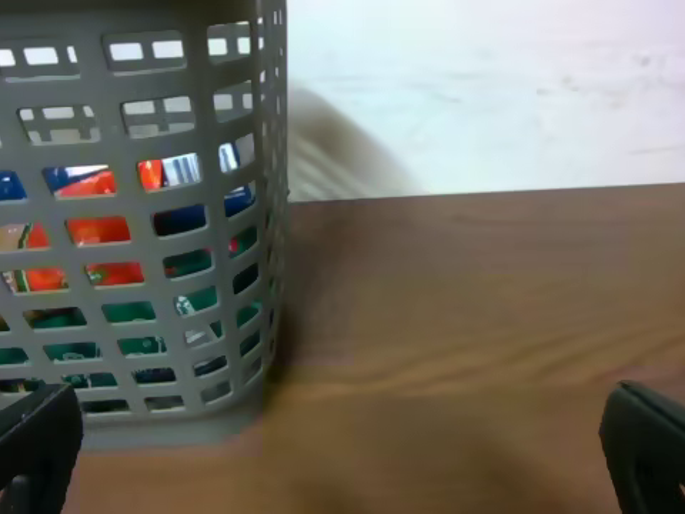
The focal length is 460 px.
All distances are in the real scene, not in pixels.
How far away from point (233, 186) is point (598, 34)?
530mm

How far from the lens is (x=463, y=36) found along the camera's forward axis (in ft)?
1.748

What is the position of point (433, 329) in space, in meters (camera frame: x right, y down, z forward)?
(0.077, 0.061, 0.392)

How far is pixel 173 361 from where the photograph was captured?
0.807 feet

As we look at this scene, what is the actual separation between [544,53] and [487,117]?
0.313 feet

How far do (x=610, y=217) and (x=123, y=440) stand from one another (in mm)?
553

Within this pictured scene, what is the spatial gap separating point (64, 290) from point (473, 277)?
35.3cm

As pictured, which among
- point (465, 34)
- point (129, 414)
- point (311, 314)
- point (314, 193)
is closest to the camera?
point (129, 414)

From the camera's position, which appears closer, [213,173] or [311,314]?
[213,173]

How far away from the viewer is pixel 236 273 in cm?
23.6

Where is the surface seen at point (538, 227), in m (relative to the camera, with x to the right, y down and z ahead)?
(0.230, -0.034, 0.538)

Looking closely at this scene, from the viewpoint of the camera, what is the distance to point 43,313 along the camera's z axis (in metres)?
0.228

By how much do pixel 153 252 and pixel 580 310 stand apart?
356 mm

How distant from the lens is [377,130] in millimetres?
586

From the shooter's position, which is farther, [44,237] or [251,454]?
[251,454]

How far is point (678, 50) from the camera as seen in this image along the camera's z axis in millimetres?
547

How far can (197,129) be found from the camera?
18.5cm

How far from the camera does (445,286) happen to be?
1.466ft

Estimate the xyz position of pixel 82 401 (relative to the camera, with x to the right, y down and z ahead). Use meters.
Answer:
(-0.150, 0.084, 0.268)

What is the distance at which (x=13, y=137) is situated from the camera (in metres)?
0.171

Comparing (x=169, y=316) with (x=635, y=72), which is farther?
(x=635, y=72)

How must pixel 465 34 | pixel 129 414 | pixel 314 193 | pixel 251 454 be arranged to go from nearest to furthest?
1. pixel 129 414
2. pixel 251 454
3. pixel 465 34
4. pixel 314 193

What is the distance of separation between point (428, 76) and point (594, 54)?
0.658ft
